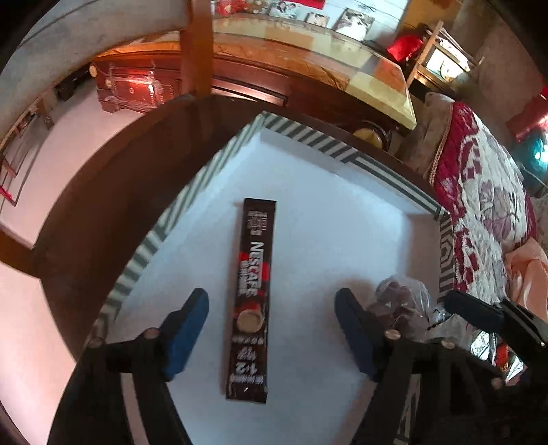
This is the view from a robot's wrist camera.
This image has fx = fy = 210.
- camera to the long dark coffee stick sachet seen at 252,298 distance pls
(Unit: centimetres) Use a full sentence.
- The long dark coffee stick sachet seen at 252,298 sits 13.1cm from the camera.
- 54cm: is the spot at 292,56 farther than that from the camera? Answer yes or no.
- no
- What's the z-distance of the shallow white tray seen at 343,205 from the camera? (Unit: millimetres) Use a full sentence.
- From where the picture was taken, the shallow white tray seen at 343,205 is about 183mm away.
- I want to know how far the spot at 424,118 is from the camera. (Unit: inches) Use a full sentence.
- The distance between the lens and the spot at 424,118 is 16.0in.
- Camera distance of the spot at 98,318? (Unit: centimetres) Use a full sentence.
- From where the picture was taken, the spot at 98,318 is about 8.3cm away.
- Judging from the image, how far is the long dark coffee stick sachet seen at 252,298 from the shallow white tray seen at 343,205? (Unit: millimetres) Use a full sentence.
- The vector from the long dark coffee stick sachet seen at 252,298 to the shallow white tray seen at 343,205 has a length of 115mm.
